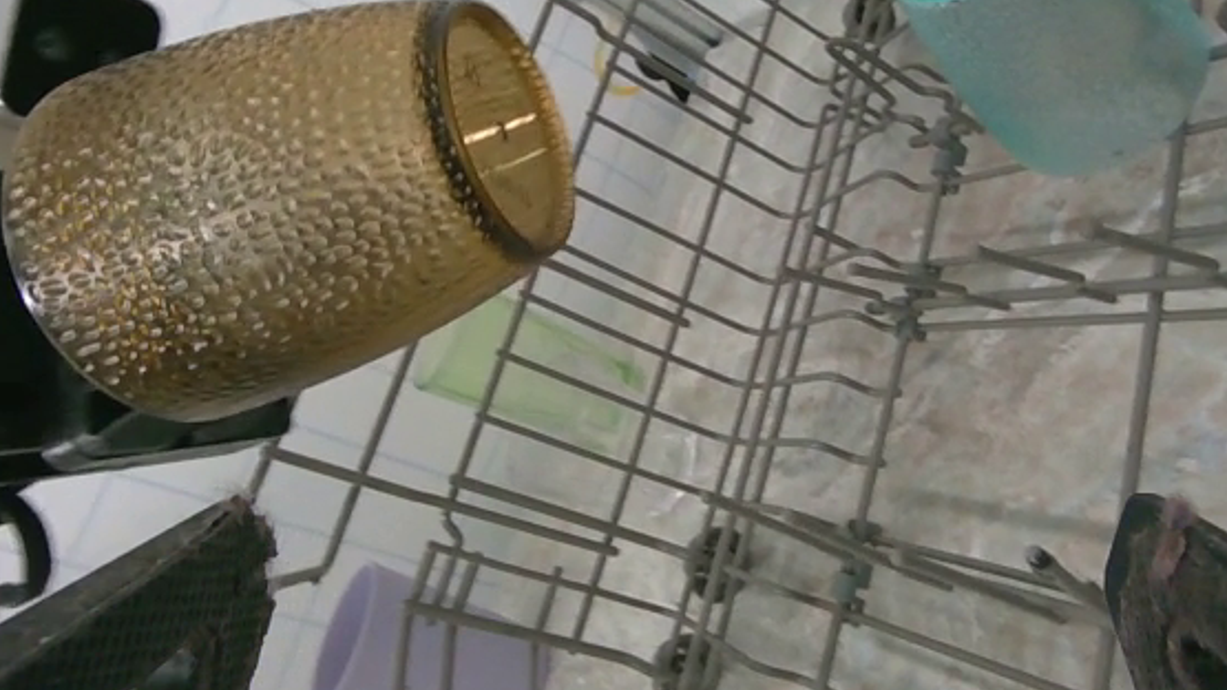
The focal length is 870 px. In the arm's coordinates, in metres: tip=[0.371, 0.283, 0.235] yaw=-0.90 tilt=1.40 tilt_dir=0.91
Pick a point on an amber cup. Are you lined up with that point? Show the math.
Amber cup: at (264, 228)
Spot straight below the gripper: below the picture
Gap right in the picture ≈ -0.039 m
Gap up in the picture ≈ 0.052 m
Picture right, in the arm's axes = (cos(yaw), sin(yaw)) = (cos(-0.90), sin(-0.90)) = (0.622, -0.783)
Picture up, in the arm's axes = (-sin(yaw), cos(yaw)) = (0.783, 0.622)
Move = gap right * picture right + gap up * picture up = -0.039 * (0.622, -0.783) + 0.052 * (0.783, 0.622) = (0.016, 0.063) m
New position = tip + move = (0.371, 0.283) + (0.016, 0.063) = (0.387, 0.346) m
Distance to move = sqrt(0.016^2 + 0.063^2) = 0.065 m
Lined up (within 0.02 m)? 0.065 >= 0.02, so no
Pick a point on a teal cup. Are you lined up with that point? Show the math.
Teal cup: at (1049, 7)
Spot straight below the gripper: below the picture
Gap right in the picture ≈ 0.035 m
Gap up in the picture ≈ 0.186 m
Picture right, in the arm's axes = (cos(yaw), sin(yaw)) = (cos(-0.90), sin(-0.90)) = (0.622, -0.783)
Picture up, in the arm's axes = (-sin(yaw), cos(yaw)) = (0.783, 0.622)
Move = gap right * picture right + gap up * picture up = 0.035 * (0.622, -0.783) + 0.186 * (0.783, 0.622) = (0.167, 0.088) m
New position = tip + move = (0.371, 0.283) + (0.167, 0.088) = (0.538, 0.371) m
Distance to move = sqrt(0.167^2 + 0.088^2) = 0.189 m
Lined up (within 0.02 m)? 0.189 >= 0.02, so no
